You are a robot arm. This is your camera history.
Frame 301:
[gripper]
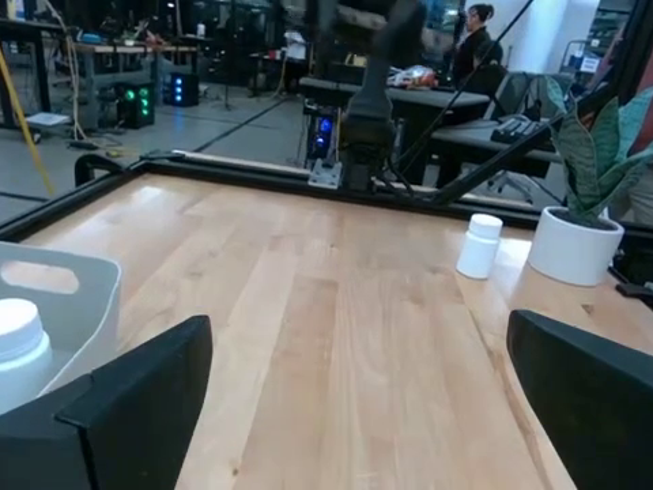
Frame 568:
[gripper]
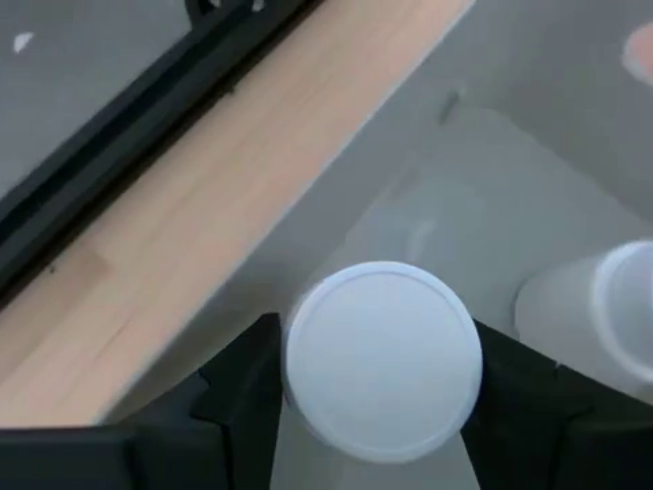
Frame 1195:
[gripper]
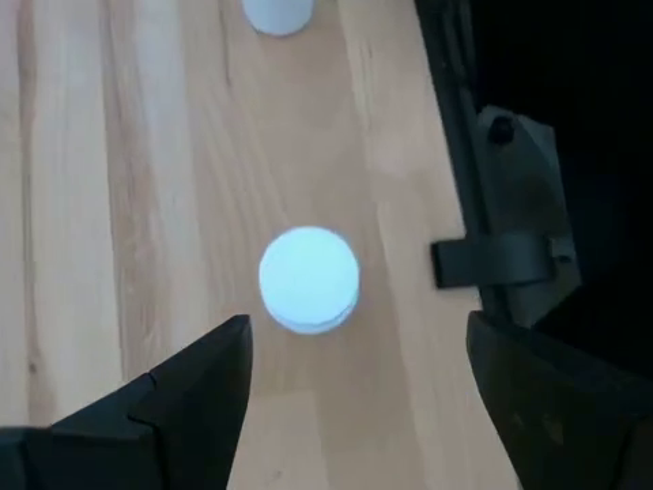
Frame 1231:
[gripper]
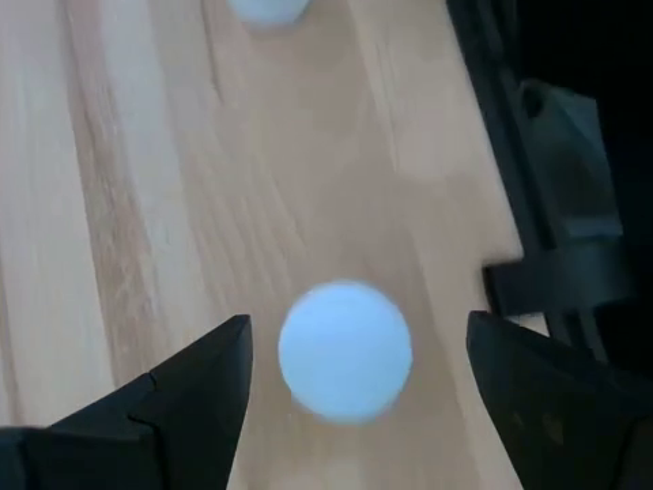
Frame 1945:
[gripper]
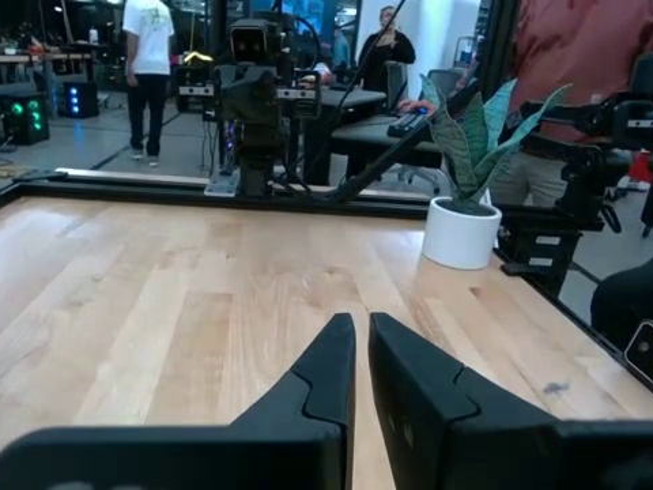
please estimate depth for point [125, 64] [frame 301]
4640 mm.
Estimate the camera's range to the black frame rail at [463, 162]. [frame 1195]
243 mm.
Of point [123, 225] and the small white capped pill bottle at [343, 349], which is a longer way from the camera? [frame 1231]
Point [123, 225].
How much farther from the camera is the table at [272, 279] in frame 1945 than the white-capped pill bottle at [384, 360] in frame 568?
443 mm.
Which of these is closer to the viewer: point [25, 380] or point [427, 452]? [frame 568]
Point [427, 452].
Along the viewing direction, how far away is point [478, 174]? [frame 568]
190 mm.
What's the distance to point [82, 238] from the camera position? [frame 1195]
231 mm.
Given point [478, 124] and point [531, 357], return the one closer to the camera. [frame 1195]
Point [531, 357].
